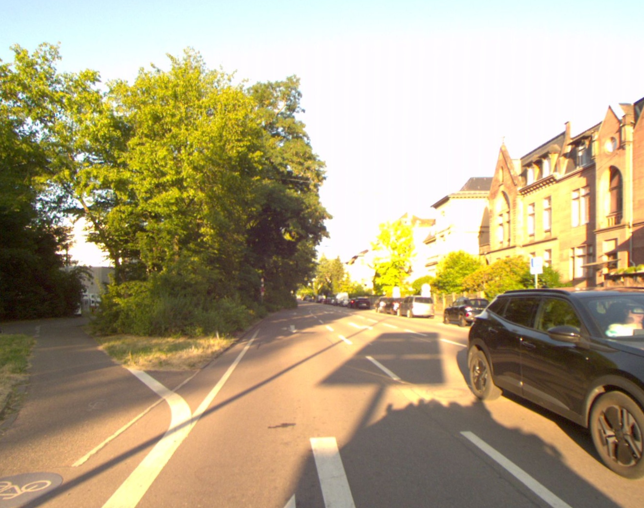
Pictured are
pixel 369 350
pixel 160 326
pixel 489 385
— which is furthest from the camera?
pixel 160 326

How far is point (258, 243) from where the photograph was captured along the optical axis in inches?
1484

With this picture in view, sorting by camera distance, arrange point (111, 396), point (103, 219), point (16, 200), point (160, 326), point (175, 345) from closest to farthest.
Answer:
point (111, 396)
point (175, 345)
point (160, 326)
point (16, 200)
point (103, 219)

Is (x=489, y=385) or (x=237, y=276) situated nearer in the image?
(x=489, y=385)

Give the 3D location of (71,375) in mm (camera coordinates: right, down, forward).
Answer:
(-5366, 2578, 8726)

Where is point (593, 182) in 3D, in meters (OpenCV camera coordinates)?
(17.83, -4.52, 31.29)

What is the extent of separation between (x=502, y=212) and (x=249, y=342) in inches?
1342

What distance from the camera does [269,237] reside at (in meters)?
39.3

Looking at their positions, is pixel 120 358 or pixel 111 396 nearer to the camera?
pixel 111 396

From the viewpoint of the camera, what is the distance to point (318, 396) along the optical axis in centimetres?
706

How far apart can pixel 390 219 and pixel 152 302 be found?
5970 centimetres

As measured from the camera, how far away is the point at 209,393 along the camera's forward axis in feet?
24.4

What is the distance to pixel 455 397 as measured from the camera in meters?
6.90

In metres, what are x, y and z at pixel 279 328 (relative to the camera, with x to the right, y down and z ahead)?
(-2.41, 4.04, 23.24)

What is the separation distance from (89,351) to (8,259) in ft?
39.0

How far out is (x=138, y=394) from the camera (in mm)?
7395

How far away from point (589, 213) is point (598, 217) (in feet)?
9.14

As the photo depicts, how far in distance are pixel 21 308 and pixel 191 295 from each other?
54.4 feet

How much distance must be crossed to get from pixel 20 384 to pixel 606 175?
32579 millimetres

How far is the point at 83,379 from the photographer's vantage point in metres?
8.41

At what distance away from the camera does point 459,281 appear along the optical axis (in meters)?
39.4

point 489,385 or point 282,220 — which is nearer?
point 489,385

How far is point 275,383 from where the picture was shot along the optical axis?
8.22m
